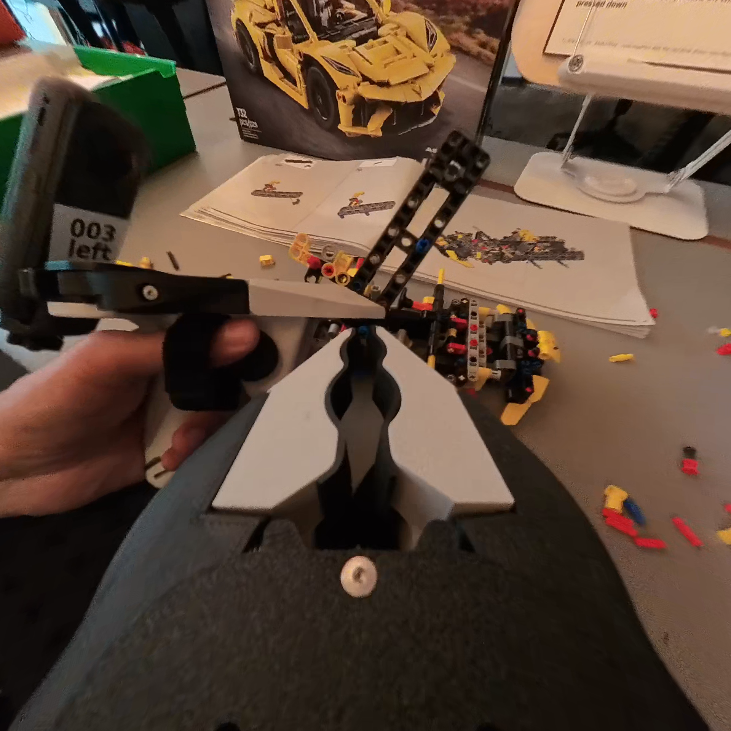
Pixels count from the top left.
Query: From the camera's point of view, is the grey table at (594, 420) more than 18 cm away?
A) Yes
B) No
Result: A
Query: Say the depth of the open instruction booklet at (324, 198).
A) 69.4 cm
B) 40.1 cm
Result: B
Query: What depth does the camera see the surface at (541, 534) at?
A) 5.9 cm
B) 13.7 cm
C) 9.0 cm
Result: A
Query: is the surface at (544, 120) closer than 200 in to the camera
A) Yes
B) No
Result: A
